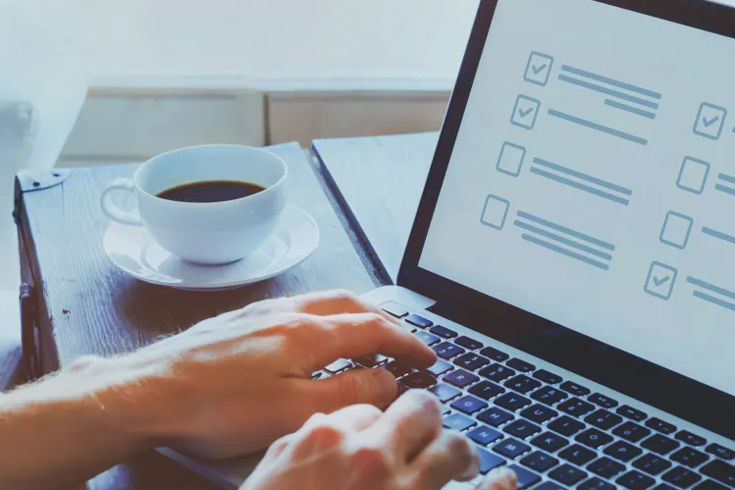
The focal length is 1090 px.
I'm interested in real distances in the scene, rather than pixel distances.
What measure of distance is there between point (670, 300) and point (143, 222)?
0.43 meters

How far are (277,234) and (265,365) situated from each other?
291 millimetres

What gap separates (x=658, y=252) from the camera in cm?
73

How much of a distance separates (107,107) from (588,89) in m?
1.19

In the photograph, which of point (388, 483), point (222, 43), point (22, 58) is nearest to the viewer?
point (388, 483)

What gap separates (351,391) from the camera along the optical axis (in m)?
0.69

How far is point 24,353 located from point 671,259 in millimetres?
659

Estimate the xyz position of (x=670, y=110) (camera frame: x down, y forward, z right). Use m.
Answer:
(-0.09, 0.73, 0.20)

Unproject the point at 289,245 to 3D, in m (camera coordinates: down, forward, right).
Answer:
(0.00, 0.94, -0.07)

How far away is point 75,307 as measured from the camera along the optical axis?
2.88 feet

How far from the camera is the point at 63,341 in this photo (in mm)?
830

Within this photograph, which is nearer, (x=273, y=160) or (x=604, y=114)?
(x=604, y=114)

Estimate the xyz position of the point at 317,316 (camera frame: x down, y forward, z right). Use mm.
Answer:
(47, 721, -33)

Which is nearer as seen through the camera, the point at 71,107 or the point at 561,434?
the point at 561,434

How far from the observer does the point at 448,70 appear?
1.84m

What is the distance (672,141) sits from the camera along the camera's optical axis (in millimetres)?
723

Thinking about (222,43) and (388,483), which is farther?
(222,43)

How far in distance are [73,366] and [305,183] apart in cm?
42

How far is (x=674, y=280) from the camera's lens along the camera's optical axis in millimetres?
718

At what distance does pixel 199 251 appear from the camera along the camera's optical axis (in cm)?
88

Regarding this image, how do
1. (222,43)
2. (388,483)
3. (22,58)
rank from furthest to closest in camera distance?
(222,43) > (22,58) > (388,483)

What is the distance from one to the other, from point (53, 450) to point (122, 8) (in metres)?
1.24

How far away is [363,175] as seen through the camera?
3.70 ft
